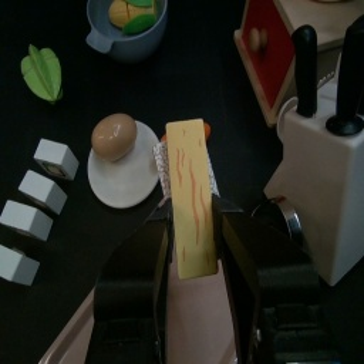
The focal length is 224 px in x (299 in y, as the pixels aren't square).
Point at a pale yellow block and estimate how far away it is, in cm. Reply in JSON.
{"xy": [189, 192], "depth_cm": 13.1}
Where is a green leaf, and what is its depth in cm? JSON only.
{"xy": [43, 73], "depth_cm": 31.2}
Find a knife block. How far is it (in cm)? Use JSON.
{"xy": [334, 158], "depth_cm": 18.5}
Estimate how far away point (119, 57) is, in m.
0.339
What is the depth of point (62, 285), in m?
0.260
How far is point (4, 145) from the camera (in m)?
0.321
